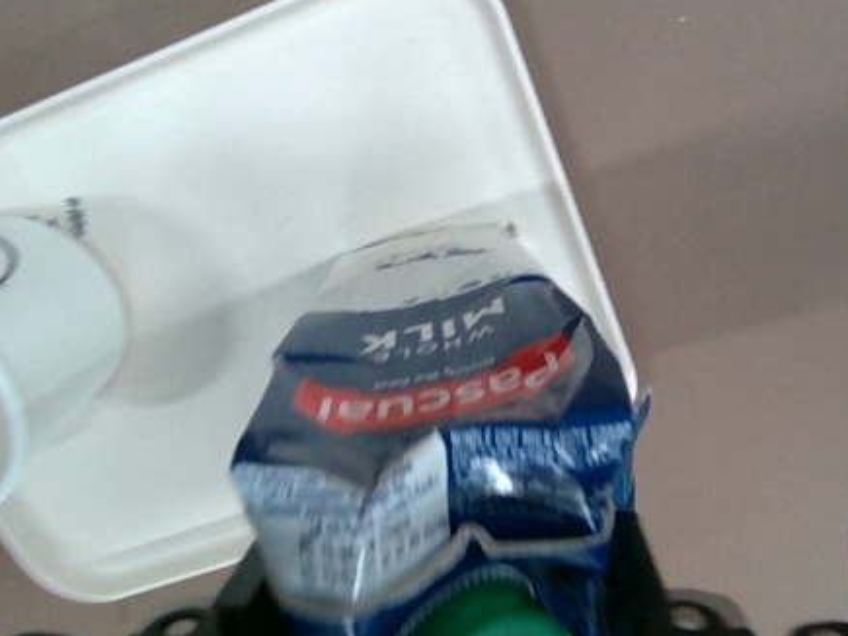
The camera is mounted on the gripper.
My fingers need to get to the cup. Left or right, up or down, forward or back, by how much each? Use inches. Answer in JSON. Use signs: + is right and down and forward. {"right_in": -6.0, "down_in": -1.2, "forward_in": 3.4}
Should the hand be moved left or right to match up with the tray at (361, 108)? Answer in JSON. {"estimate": "left"}
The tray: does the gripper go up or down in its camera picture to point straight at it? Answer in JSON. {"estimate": "up"}
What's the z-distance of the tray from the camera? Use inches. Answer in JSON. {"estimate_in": 11.4}
